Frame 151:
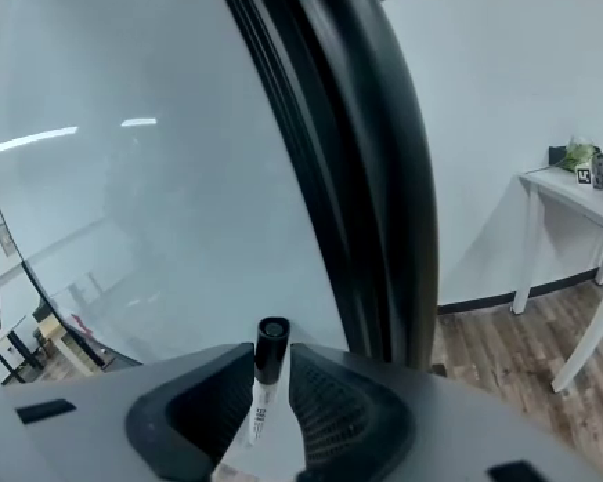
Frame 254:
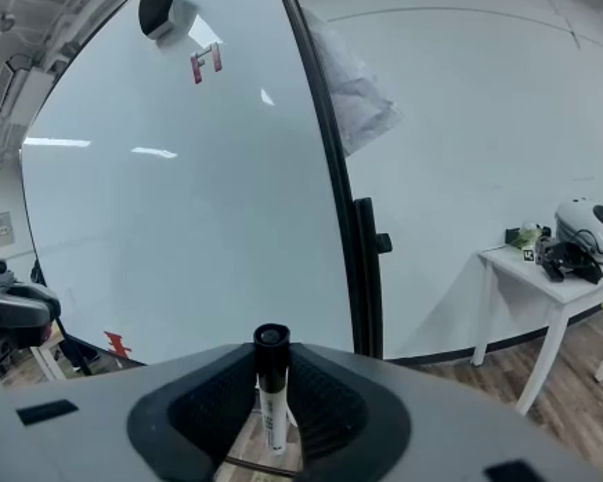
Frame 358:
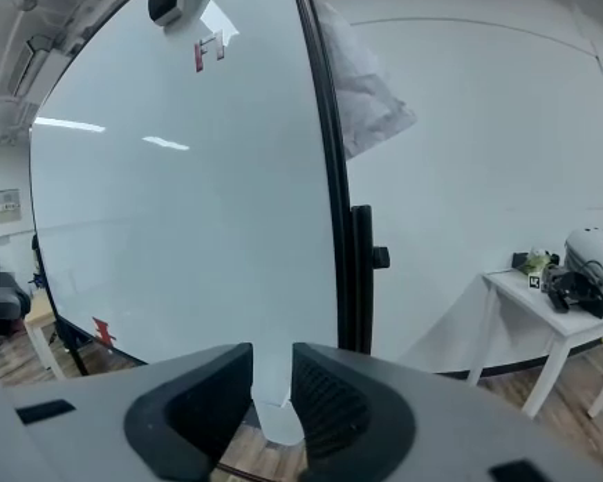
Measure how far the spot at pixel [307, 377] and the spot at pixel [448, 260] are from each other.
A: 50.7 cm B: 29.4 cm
A: 50.7 cm
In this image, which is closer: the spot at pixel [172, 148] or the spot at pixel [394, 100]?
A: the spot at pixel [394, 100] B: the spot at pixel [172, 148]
A: the spot at pixel [394, 100]
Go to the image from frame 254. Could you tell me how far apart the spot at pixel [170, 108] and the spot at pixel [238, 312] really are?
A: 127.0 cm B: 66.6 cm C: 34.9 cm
C: 34.9 cm
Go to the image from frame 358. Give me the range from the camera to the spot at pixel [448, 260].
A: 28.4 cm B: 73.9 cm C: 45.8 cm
C: 45.8 cm
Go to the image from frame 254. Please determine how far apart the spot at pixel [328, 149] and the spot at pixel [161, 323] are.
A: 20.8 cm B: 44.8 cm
B: 44.8 cm
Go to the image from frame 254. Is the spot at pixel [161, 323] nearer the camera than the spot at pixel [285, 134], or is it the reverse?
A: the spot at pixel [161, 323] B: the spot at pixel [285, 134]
B: the spot at pixel [285, 134]
